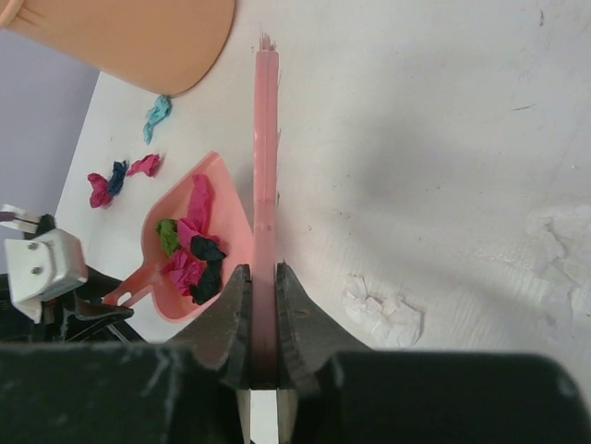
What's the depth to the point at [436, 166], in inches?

12.9 inches

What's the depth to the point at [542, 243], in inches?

10.7 inches

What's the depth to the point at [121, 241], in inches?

24.3 inches

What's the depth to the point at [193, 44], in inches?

20.2 inches

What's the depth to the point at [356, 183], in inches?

14.5 inches

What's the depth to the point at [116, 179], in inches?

25.3 inches

